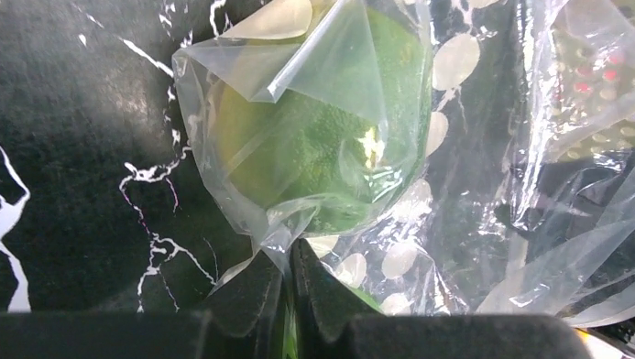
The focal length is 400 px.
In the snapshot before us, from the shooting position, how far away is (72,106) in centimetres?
10.5

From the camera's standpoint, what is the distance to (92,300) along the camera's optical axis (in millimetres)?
129

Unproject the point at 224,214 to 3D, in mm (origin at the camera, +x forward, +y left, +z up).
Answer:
(154, 36, -14)

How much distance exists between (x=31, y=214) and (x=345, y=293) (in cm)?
9.1

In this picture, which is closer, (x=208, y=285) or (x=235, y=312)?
(x=235, y=312)

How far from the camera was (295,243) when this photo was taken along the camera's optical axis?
12.2cm

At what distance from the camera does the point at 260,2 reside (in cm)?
13.3

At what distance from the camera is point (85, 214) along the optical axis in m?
0.12

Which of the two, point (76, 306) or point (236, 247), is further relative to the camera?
point (236, 247)

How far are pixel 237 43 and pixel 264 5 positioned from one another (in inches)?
0.63

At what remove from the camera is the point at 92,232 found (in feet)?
0.40

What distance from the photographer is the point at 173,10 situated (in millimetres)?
115

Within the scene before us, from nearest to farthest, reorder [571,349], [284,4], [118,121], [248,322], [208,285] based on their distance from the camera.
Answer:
[571,349] → [248,322] → [118,121] → [284,4] → [208,285]

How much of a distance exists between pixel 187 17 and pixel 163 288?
98 millimetres

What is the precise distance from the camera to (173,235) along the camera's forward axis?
142mm

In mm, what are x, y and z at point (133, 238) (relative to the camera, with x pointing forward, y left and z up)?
(131, 63, -20)

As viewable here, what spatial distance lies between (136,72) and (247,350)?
0.291 ft

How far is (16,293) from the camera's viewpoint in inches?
4.37

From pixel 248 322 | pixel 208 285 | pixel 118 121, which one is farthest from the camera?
pixel 208 285

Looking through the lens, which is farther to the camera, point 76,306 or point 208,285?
point 208,285

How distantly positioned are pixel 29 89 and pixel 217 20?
5.7 cm

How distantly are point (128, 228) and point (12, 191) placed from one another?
36mm

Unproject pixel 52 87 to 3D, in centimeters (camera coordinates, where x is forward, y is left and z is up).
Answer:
(10.0, 6.9, 2.4)
